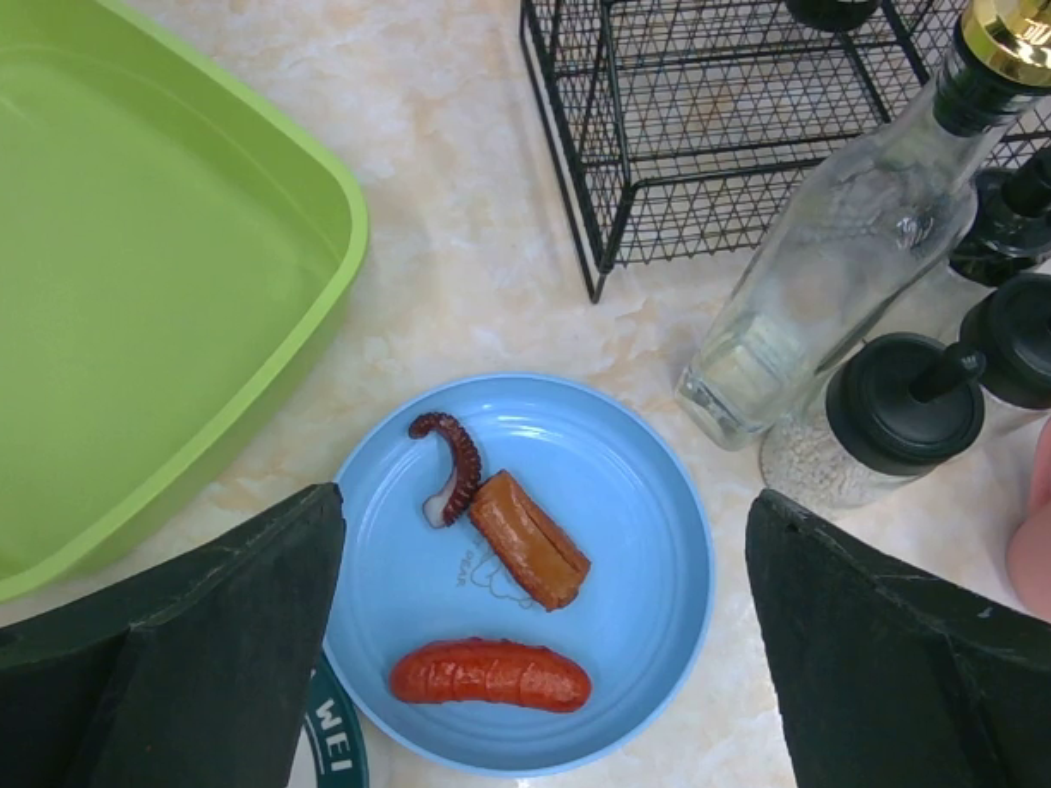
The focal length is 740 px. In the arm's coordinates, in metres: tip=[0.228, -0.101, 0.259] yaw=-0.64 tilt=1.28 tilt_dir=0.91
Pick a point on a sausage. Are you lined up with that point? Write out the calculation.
Sausage: at (452, 670)
Going straight down, the gripper lands at: (508, 639)
Gap right in the picture: about -0.026 m
Gap up in the picture: about -0.016 m
Picture right, in the arm's axes = (cos(yaw), sin(yaw)) = (cos(-0.64), sin(-0.64)) = (0.802, -0.597)
Picture up, in the arm's axes = (-sin(yaw), cos(yaw)) = (0.597, 0.802)
Move = gap right * picture right + gap up * picture up = -0.026 * (0.802, -0.597) + (-0.016) * (0.597, 0.802) = (-0.030, 0.003) m
New position = tip + move = (0.228, -0.101) + (-0.030, 0.003) = (0.198, -0.098) m
Length of the move = sqrt((-0.030)^2 + 0.003^2) = 0.030 m
Lined up (within 0.02 m)? 0.030 >= 0.02, so no
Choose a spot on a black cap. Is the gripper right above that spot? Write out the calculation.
Black cap: at (902, 402)
Going straight down, the gripper lands at: (508, 639)
Gap right in the picture: about 0.166 m
Gap up in the picture: about 0.089 m
Picture right, in the arm's axes = (cos(yaw), sin(yaw)) = (cos(-0.64), sin(-0.64)) = (0.802, -0.597)
Picture up, in the arm's axes = (-sin(yaw), cos(yaw)) = (0.597, 0.802)
Move = gap right * picture right + gap up * picture up = 0.166 * (0.802, -0.597) + 0.089 * (0.597, 0.802) = (0.186, -0.028) m
New position = tip + move = (0.228, -0.101) + (0.186, -0.028) = (0.414, -0.129) m
Length of the move = sqrt(0.186^2 + (-0.028)^2) = 0.188 m
Lined up (within 0.02 m)? 0.188 >= 0.02, so no
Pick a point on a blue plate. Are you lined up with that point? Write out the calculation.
Blue plate: at (426, 587)
Going straight down, the gripper lands at: (508, 639)
Gap right in the picture: about -0.042 m
Gap up in the picture: about 0.026 m
Picture right, in the arm's axes = (cos(yaw), sin(yaw)) = (cos(-0.64), sin(-0.64)) = (0.802, -0.597)
Picture up, in the arm's axes = (-sin(yaw), cos(yaw)) = (0.597, 0.802)
Move = gap right * picture right + gap up * picture up = -0.042 * (0.802, -0.597) + 0.026 * (0.597, 0.802) = (-0.018, 0.046) m
New position = tip + move = (0.228, -0.101) + (-0.018, 0.046) = (0.210, -0.055) m
Length of the move = sqrt((-0.018)^2 + 0.046^2) = 0.049 m
Lined up (within 0.02 m)? 0.049 >= 0.02, so no
